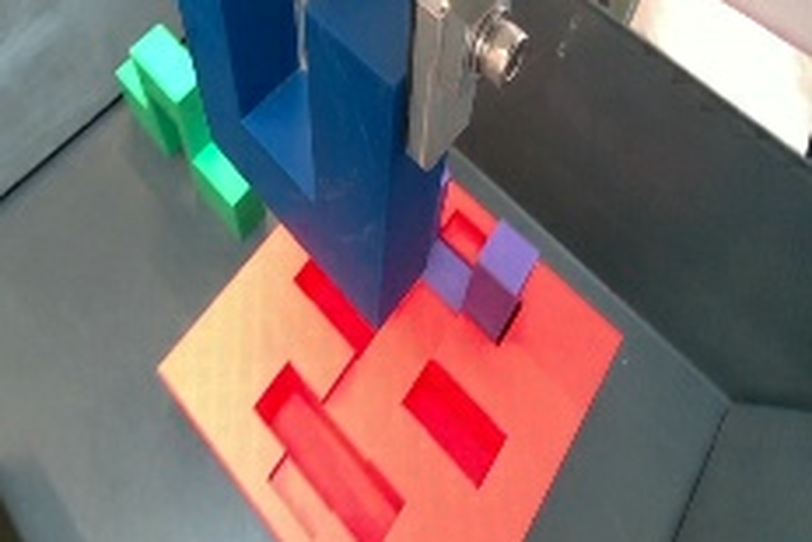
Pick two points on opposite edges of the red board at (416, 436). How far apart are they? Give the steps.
True size ≈ 24.6 cm
Edges: (192, 327), (545, 499)
Apparent size = √((545 - 192)² + (499 - 327)²) = 393 px
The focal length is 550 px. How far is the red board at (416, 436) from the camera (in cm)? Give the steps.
Depth = focal length × true size / apparent size = 550 × 24.6 / 393 = 34.4 cm
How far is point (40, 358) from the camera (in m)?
0.426
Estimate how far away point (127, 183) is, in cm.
49.5
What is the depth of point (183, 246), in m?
0.468
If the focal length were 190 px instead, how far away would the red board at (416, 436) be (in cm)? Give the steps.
Depth = focal length × true size / apparent size = 190 × 24.6 / 393 = 11.9 cm
